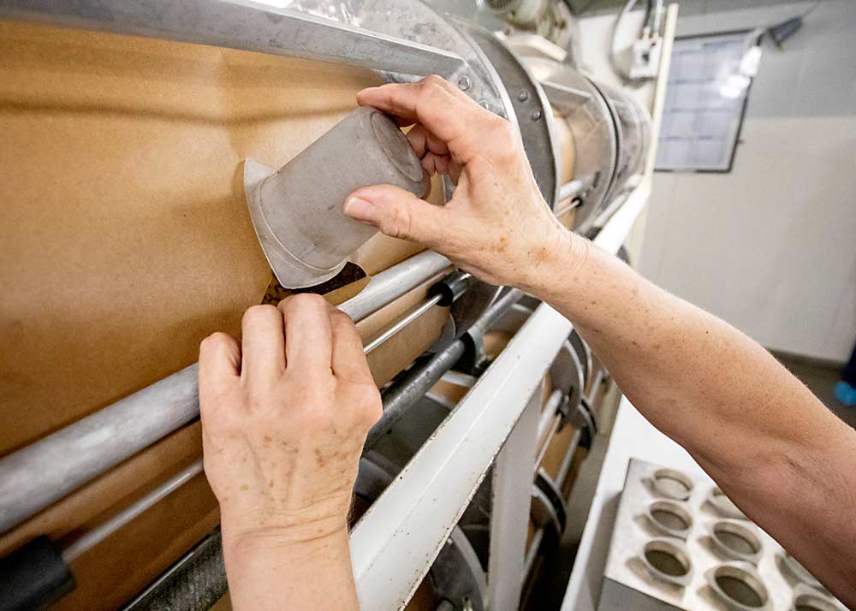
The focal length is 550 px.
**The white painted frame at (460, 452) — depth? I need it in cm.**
around 61.3 centimeters

